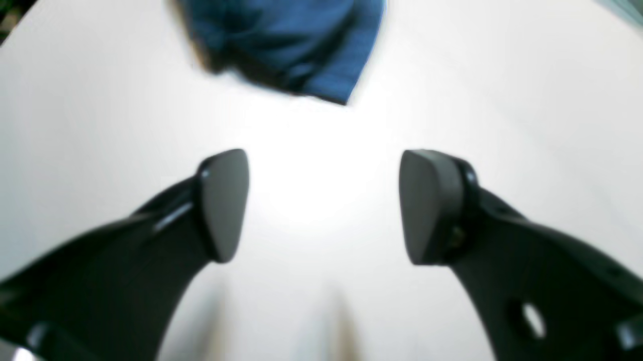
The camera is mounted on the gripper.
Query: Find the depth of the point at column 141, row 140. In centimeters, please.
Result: around 20.3 cm
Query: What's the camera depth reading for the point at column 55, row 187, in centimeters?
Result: around 18.2 cm
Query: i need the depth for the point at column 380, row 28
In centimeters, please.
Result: around 27.2 cm
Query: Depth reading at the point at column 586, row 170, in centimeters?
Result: around 24.2 cm
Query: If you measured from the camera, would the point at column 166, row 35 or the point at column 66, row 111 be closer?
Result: the point at column 66, row 111
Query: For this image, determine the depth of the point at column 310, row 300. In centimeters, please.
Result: around 17.2 cm
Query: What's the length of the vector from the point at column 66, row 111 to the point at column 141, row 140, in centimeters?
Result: around 6.7 cm
